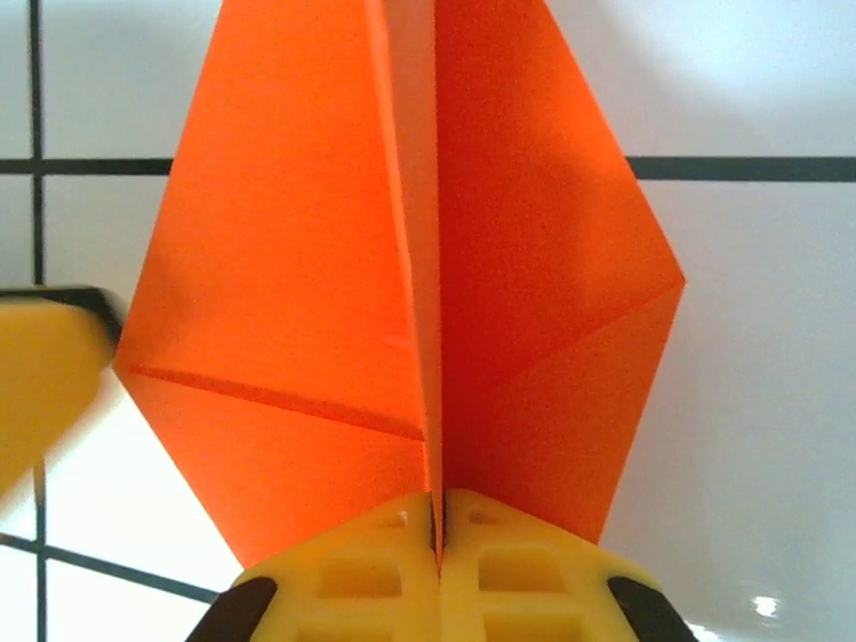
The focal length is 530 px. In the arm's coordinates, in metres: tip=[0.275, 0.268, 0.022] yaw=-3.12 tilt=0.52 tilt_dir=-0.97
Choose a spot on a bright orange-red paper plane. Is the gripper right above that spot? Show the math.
Bright orange-red paper plane: at (308, 268)
Going straight down, the gripper lands at: (458, 496)
Error right in the image: about -0.030 m
Error up in the image: about 0.047 m
Image right, in the arm's axes = (cos(yaw), sin(yaw)) = (cos(-3.12), sin(-3.12)) = (-1.000, -0.022)
Image up, in the arm's axes = (-sin(yaw), cos(yaw)) = (0.022, -1.000)
Move = error right * image right + error up * image up = -0.030 * (-1.000, -0.022) + 0.047 * (0.022, -1.000) = (0.031, -0.046) m
New position = tip + move = (0.275, 0.268) + (0.031, -0.046) = (0.306, 0.222) m
Distance to move = sqrt(0.031^2 + (-0.046)^2) = 0.055 m
Lined up (within 0.02 m)? 0.055 >= 0.02, so no
